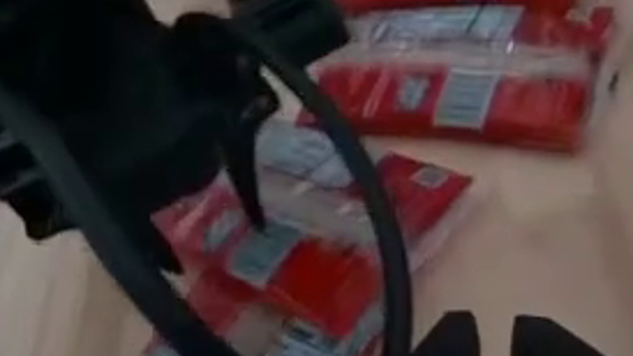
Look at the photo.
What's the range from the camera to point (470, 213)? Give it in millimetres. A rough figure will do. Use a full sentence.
Relative to the camera, point (470, 213) sits at a depth of 353mm.
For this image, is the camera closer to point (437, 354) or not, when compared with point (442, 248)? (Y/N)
Y
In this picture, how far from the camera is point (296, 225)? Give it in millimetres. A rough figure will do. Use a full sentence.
The depth of point (296, 225) is 364mm.
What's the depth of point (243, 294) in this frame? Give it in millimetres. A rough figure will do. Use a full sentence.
The camera is separated from point (243, 294) by 358mm.
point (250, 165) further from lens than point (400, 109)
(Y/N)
N
